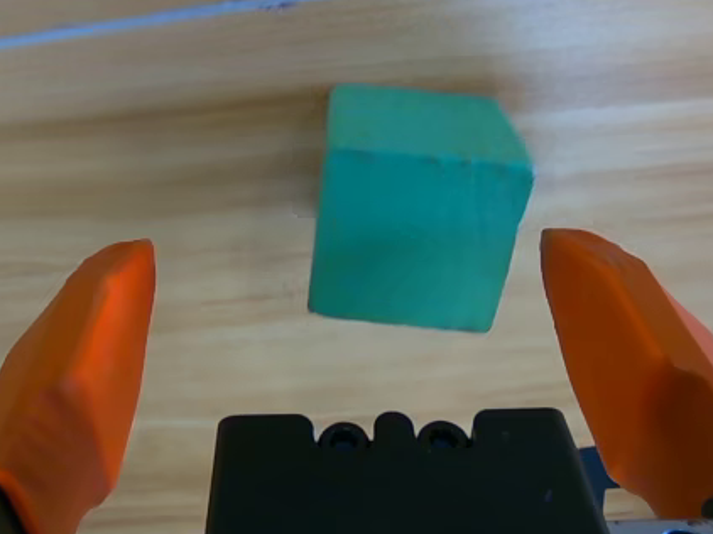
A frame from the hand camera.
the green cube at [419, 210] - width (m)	0.04
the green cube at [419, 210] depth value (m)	0.13
